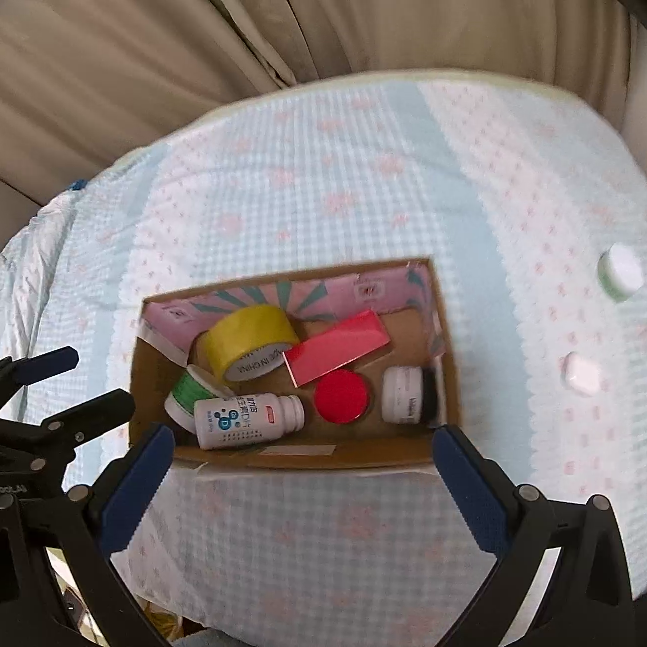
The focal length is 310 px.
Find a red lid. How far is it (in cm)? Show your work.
Pixel: (341, 396)
Edges: (313, 397), (370, 397)
Size in pixels = 370 - 313 = 57 px
True size ~ 5.4 cm
Depth = focal length * true size / size in pixels = 310 * 5.4 / 57 = 29.4 cm
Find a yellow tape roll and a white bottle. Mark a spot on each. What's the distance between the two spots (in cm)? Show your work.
Yellow tape roll: pixel (250, 339), depth ~ 27.5 cm
White bottle: pixel (246, 419), depth ~ 27.0 cm
Gap in the image plane ~ 7.4 cm
Depth gap = 27.5 - 27.0 = 0.5 cm
Total distance = sqrt(gap in the image plane**2 + depth gap**2) = sqrt(7.4**2 + 0.5**2) = 7.4 cm
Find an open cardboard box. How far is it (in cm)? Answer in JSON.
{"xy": [300, 456], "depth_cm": 24.3}
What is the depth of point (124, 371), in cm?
42.0
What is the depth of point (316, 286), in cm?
27.6
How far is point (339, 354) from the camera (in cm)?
29.2
